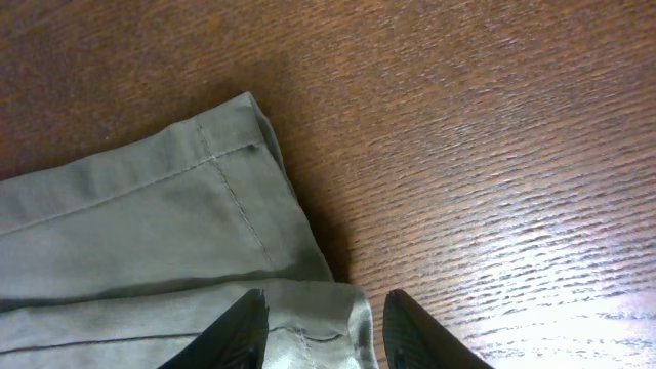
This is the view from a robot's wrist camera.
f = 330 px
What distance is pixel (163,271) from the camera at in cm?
about 11cm
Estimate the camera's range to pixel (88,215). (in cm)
about 11cm
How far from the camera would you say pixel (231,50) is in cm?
about 11cm
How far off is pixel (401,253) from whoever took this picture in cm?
about 11cm
